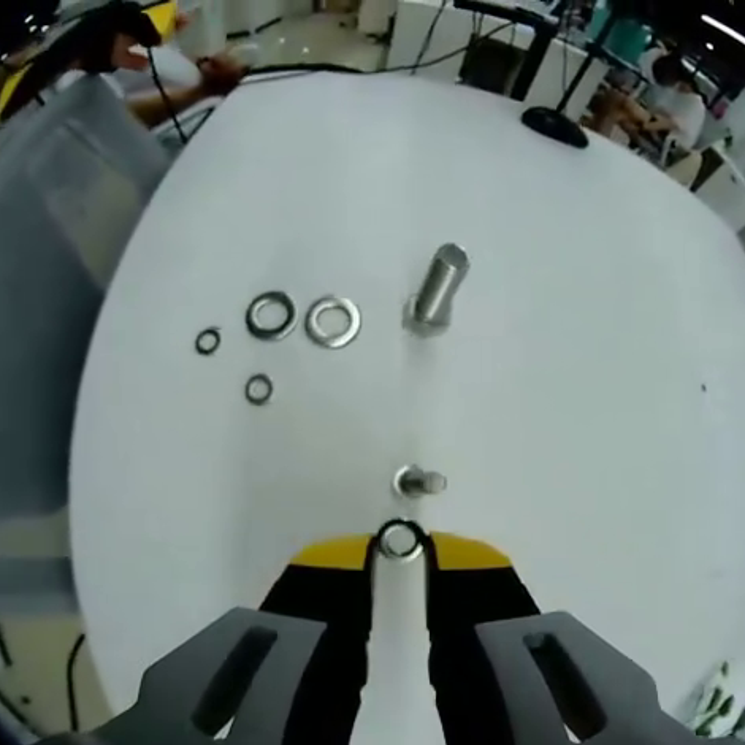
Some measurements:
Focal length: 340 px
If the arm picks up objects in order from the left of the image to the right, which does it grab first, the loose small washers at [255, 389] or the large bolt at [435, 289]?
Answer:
the loose small washers
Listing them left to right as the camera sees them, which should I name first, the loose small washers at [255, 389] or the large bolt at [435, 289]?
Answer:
the loose small washers
